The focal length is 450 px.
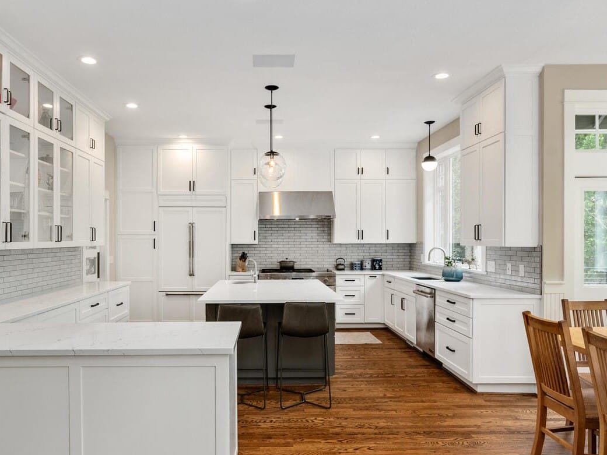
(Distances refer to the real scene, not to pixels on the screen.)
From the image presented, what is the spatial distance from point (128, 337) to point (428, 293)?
12.0 feet

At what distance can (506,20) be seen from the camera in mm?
3113

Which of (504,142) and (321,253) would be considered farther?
(321,253)

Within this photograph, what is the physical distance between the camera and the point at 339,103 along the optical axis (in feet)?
16.0

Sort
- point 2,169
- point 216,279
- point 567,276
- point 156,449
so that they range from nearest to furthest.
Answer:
point 156,449, point 2,169, point 567,276, point 216,279

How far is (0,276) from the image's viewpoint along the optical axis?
11.4 feet

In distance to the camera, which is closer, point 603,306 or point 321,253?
point 603,306

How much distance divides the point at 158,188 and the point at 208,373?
4.79 metres

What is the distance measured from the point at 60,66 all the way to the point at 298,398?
3476 millimetres

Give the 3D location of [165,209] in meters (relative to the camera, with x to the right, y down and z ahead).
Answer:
(-1.99, -0.26, 6.33)

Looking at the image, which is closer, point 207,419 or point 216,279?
point 207,419

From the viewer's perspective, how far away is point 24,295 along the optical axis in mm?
3792

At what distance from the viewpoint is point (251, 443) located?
2962 mm

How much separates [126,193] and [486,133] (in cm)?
468

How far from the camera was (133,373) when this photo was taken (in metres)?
1.99

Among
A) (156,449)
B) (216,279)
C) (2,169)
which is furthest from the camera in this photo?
(216,279)

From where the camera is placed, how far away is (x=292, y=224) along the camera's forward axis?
7180 millimetres

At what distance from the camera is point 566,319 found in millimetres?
3152

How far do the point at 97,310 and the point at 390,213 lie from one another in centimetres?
445

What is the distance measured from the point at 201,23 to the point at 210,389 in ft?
7.68

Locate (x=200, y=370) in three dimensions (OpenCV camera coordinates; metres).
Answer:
(-0.48, 0.66, 2.02)

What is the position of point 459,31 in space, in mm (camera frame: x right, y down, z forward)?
(1078, -1367, 3248)

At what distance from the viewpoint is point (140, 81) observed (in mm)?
4061
